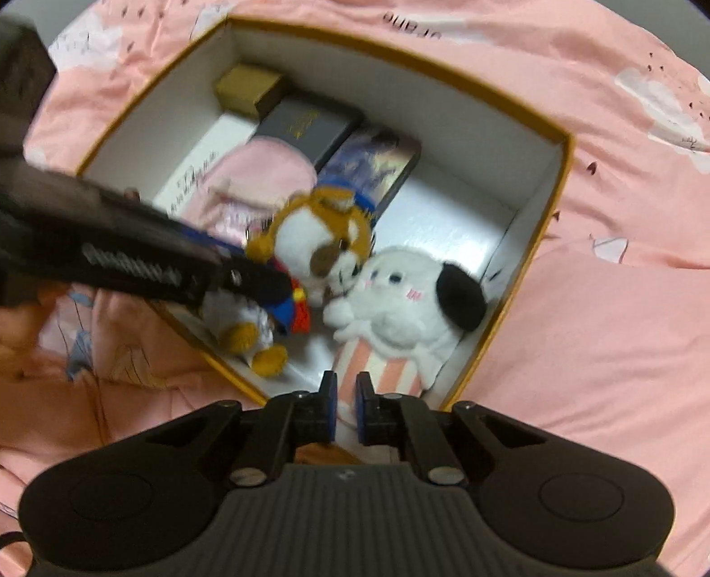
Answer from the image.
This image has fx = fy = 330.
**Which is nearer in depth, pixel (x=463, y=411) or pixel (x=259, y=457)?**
pixel (x=259, y=457)

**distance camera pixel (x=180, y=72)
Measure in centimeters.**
21.5 cm

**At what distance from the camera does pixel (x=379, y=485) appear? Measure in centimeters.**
5.2 cm

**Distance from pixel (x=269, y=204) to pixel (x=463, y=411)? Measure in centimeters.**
18.0 cm

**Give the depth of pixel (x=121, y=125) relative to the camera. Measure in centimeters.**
19.5 cm

